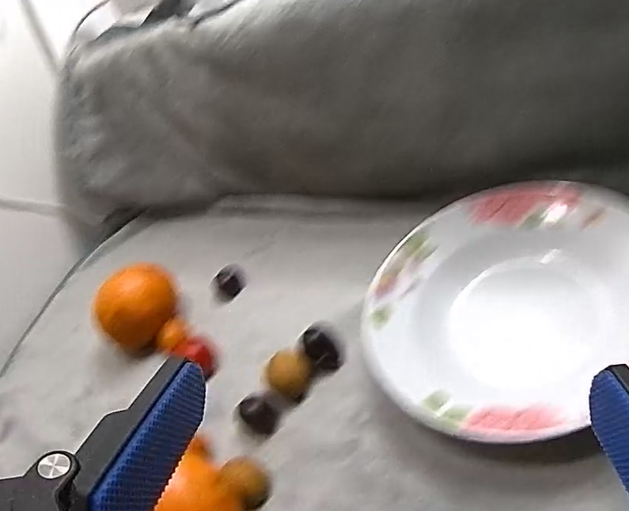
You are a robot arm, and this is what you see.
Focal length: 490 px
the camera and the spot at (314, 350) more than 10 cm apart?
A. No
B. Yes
B.
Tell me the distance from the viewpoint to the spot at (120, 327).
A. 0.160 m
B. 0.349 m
B.
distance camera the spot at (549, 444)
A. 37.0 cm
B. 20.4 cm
B.
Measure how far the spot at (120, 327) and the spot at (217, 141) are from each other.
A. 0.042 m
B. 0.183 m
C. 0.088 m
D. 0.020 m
B.
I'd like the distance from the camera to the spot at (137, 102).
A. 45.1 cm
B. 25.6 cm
A.
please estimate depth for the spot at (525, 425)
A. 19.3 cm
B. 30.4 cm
A.
